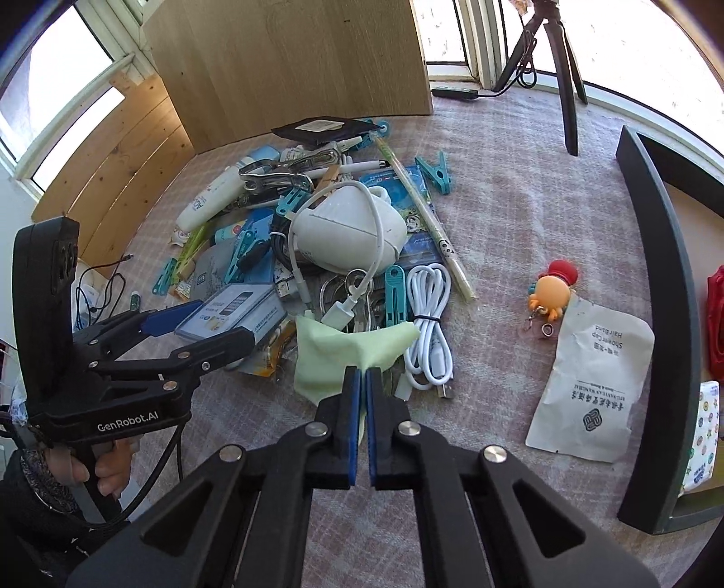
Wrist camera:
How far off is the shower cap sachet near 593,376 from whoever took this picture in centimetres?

11.9 cm

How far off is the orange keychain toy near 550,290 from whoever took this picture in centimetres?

14.6 cm

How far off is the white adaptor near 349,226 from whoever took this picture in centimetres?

16.0 cm

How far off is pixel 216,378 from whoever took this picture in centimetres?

21.2 cm

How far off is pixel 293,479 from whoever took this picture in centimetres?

5.8 cm

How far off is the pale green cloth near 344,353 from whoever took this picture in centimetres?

13.4 cm

